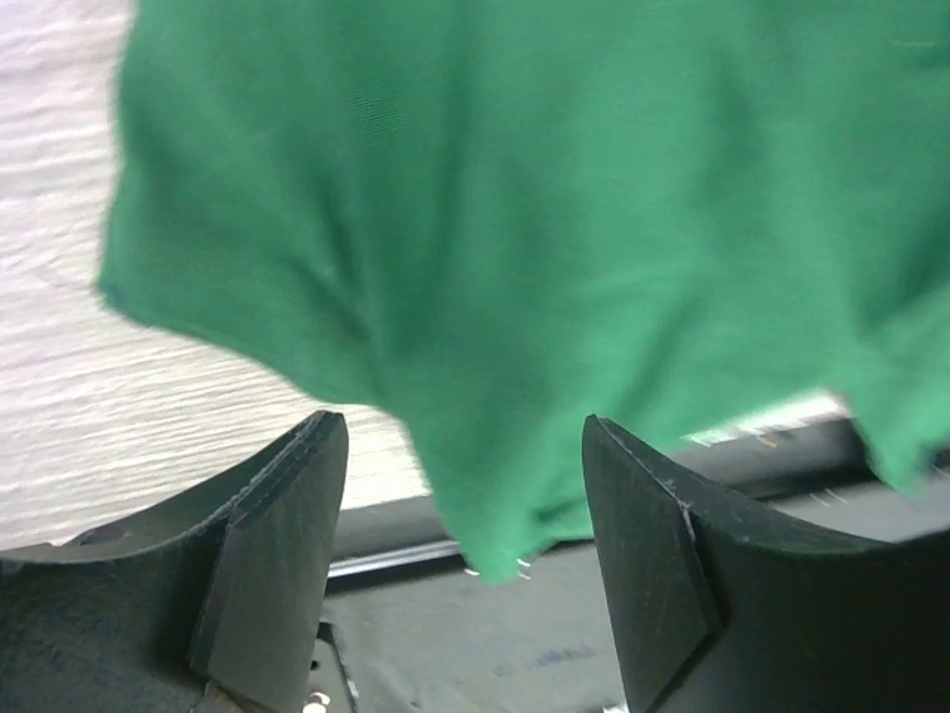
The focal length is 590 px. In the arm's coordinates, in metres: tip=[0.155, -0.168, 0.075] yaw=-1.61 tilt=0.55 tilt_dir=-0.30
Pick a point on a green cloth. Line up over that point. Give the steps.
Green cloth: pixel (493, 222)
Going straight down, the gripper lands at: (446, 380)
Offset right in the picture ≈ 0.014 m
Offset up in the picture ≈ 0.049 m
Picture right, in the arm's axes = (cos(yaw), sin(yaw)) = (cos(-1.61), sin(-1.61)) = (-0.039, -0.999)
Picture up, in the arm's axes = (-sin(yaw), cos(yaw)) = (0.999, -0.039)
Move = offset right × picture right + offset up × picture up = 0.014 × (-0.039, -0.999) + 0.049 × (0.999, -0.039) = (0.048, -0.016) m
Goal = tip + move = (0.155, -0.168) + (0.048, -0.016) = (0.203, -0.184) m
Length of the move = √(0.048² + (-0.016)²) = 0.051 m
Lined up before the move (within 0.02 m)? 0.051 ≥ 0.02, so no
